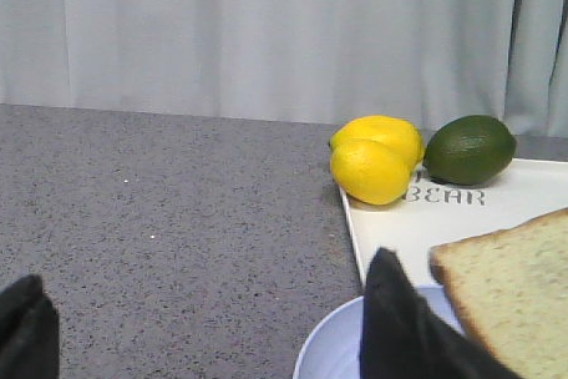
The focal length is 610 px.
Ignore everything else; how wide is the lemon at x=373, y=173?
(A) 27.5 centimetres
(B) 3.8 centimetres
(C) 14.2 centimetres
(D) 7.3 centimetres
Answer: D
